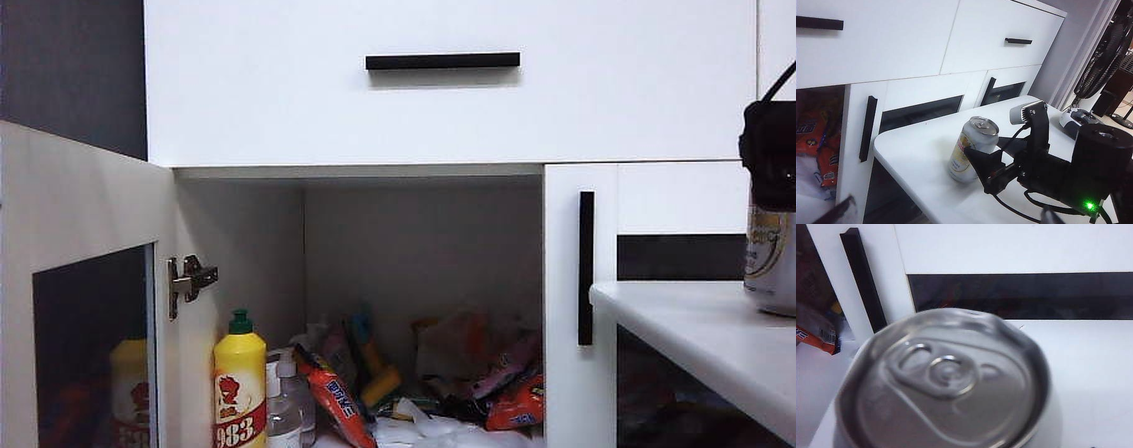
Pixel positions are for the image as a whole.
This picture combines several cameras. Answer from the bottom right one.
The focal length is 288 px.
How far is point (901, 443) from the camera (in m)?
0.182
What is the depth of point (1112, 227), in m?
0.242
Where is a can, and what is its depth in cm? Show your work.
Position in the image: (948, 397)
Edge pixels: (836, 400), (1058, 400)
Size in the image = 1058 - 836 = 222 px
True size ≈ 15.8 cm
Depth = focal length × true size / size in the image = 288 × 15.8 / 222 = 20.5 cm
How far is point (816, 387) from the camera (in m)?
0.352
